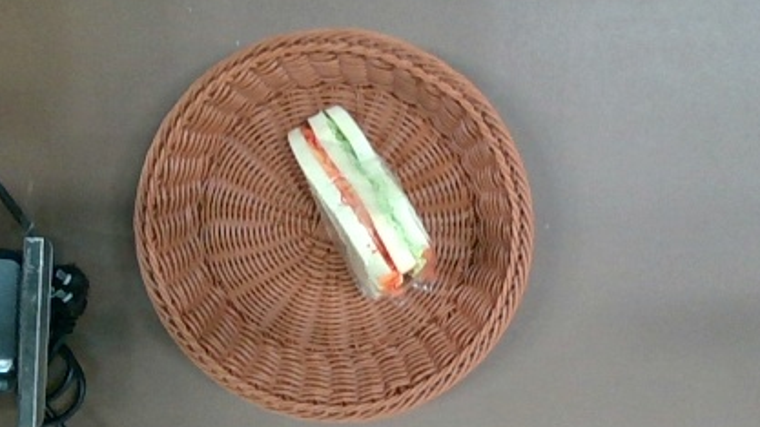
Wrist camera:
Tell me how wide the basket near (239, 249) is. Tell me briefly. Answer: I'd estimate 29.4 cm.
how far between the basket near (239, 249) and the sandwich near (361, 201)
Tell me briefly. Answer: About 12.5 cm, straight-line.
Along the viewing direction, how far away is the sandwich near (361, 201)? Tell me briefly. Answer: 49.9 cm from the camera.
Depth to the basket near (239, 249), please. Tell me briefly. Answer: 56.9 cm.
